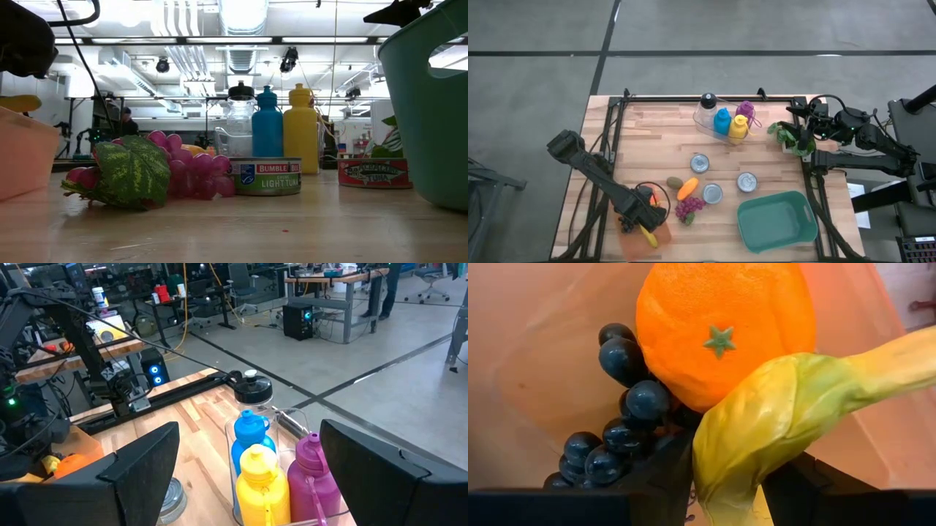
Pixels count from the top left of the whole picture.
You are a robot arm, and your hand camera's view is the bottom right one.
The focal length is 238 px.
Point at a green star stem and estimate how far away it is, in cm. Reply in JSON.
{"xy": [719, 340], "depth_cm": 7.9}
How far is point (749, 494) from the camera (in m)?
0.081
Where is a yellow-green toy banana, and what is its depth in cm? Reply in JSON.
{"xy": [775, 420], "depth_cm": 6.4}
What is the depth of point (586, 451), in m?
0.118
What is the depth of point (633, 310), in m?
0.127
